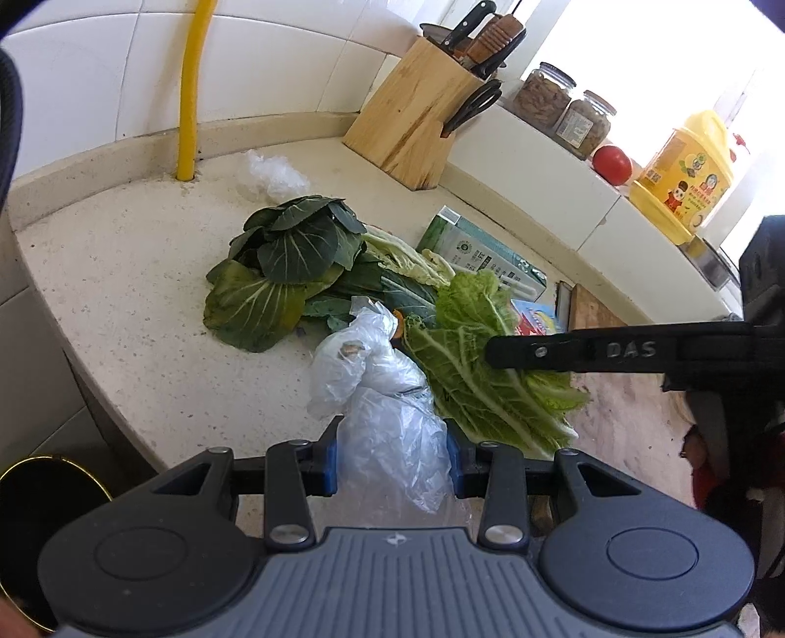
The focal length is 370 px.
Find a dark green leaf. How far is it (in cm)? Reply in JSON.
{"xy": [300, 255], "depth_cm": 21.3}
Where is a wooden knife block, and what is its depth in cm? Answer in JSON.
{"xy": [396, 131], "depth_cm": 46.6}
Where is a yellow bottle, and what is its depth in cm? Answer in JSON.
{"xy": [685, 180], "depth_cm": 38.2}
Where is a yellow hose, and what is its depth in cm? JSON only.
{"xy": [189, 83], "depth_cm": 23.6}
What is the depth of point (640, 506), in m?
0.06
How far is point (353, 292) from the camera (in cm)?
26.9
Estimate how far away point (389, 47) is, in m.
0.47
